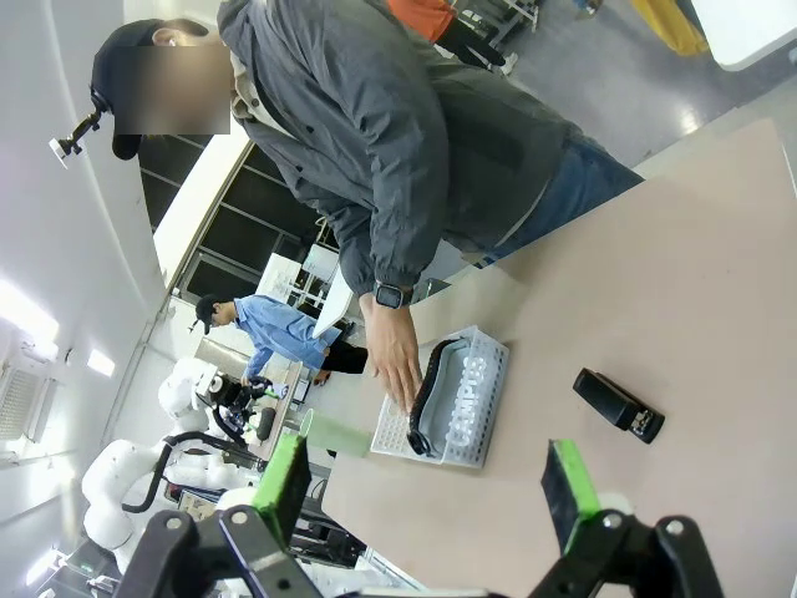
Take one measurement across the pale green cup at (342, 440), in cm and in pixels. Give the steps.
True span ≈ 16.9 cm
Opposite edges: (301, 423), (367, 451)
Apparent span = √((367 − 301)² + (451 − 423)²) = 72 px
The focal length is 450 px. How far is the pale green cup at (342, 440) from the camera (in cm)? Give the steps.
Depth = focal length × true span / apparent span = 450 × 16.9 / 72 = 105.6 cm
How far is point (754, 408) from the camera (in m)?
0.29
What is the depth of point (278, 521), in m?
0.12
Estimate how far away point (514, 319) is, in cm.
71.9
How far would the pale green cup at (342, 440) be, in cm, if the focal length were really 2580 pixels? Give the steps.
Depth = focal length × true span / apparent span = 2580 × 16.9 / 72 = 605.6 cm
